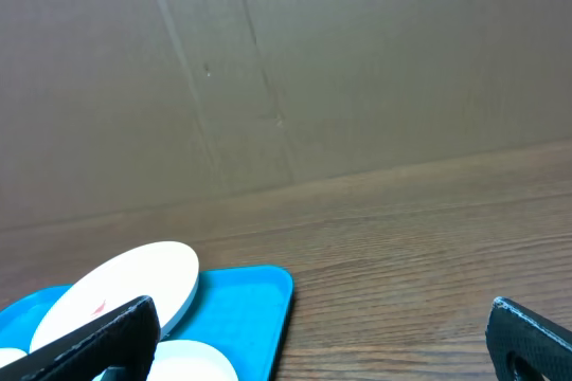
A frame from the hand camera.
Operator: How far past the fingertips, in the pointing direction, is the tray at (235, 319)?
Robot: About 7.8 inches along the axis.
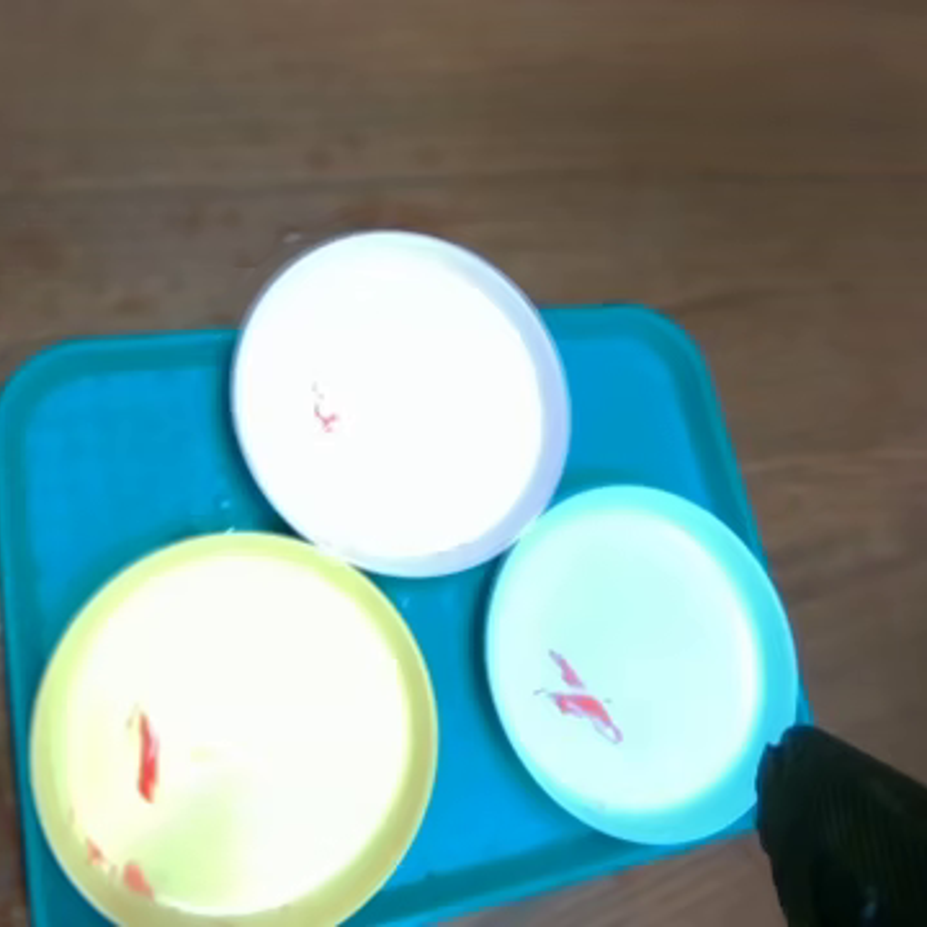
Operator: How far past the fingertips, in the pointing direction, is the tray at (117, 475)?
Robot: About 11.9 inches along the axis.
